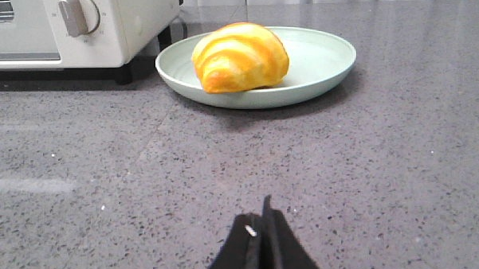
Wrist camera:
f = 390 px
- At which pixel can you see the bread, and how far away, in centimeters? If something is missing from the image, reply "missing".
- column 240, row 58, 29.8 cm
